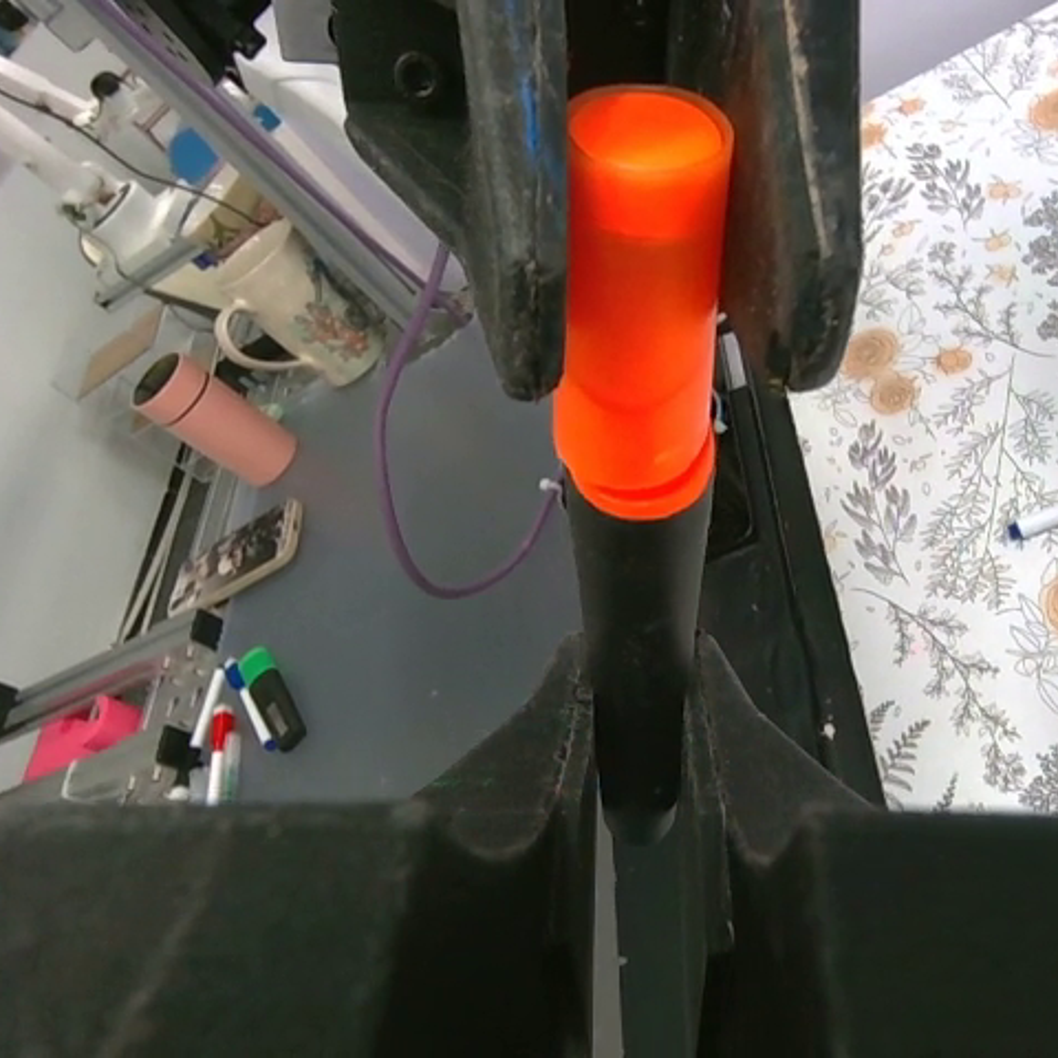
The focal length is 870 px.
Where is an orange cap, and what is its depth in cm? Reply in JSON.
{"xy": [651, 144], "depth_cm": 6.9}
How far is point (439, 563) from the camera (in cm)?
64.5
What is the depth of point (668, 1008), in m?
0.40
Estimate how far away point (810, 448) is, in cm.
52.5
